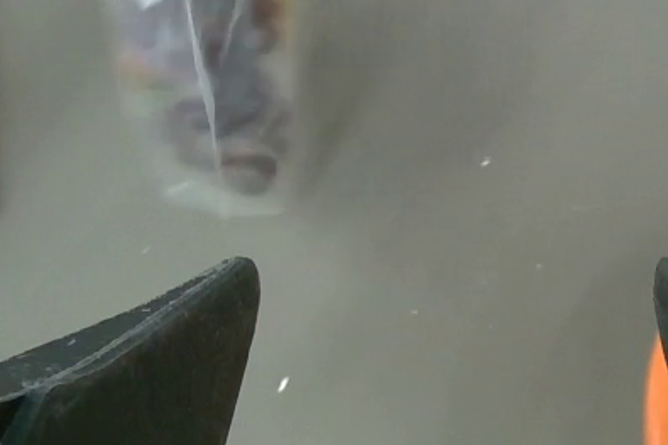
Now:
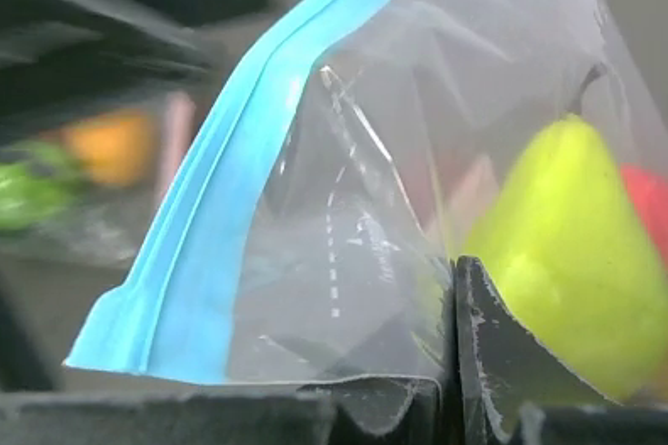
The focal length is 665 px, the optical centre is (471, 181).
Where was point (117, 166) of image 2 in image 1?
out of view
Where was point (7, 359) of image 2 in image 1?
out of view
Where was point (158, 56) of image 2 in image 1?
out of view
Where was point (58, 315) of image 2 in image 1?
out of view
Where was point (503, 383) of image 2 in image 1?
on the gripper
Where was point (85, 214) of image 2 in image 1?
out of view
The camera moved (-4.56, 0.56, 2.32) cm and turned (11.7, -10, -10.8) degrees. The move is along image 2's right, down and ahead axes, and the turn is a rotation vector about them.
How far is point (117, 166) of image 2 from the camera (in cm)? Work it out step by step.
In image 1: out of view, so can't triangulate
Estimated depth ≈ 52.9 cm
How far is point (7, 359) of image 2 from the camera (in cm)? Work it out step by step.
In image 1: out of view, so can't triangulate
Estimated depth ≈ 48.2 cm
